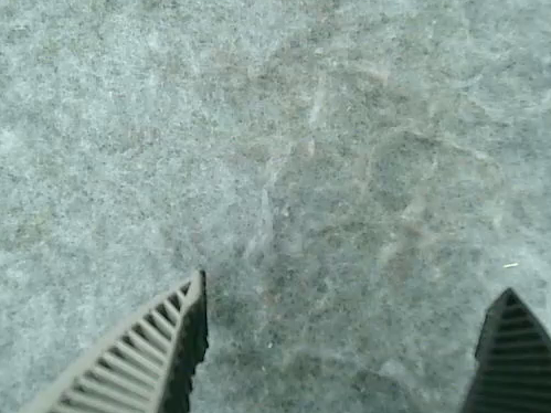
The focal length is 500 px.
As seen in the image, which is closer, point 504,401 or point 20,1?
point 504,401

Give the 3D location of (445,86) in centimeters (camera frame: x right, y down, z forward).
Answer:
(5.5, -3.9, 16.4)

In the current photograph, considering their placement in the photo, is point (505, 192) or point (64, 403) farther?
point (505, 192)

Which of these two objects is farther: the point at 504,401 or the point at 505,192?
the point at 505,192

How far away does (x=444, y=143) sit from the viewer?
15.9 centimetres

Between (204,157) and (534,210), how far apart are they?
102 mm

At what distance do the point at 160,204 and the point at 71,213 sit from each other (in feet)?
0.089

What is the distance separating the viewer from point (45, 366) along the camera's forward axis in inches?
5.40

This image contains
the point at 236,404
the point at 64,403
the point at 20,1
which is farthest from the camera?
the point at 20,1

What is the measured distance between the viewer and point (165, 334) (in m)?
0.105

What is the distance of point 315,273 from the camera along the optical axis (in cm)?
14.6

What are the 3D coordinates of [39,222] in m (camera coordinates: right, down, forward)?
(-0.072, 0.005, 0.149)

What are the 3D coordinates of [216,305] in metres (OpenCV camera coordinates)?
(-0.017, 0.029, 0.143)

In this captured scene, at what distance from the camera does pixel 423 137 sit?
15.9cm

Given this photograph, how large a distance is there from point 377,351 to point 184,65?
10.8 centimetres

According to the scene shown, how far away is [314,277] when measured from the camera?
0.146 m

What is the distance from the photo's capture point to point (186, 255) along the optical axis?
0.482 ft

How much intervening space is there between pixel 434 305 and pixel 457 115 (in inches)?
2.41

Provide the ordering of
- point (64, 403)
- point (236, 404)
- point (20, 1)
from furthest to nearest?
1. point (20, 1)
2. point (236, 404)
3. point (64, 403)

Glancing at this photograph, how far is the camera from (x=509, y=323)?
114mm

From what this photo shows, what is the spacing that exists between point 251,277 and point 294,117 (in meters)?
0.053

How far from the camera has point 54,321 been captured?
5.54 inches

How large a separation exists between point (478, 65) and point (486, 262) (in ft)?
0.214
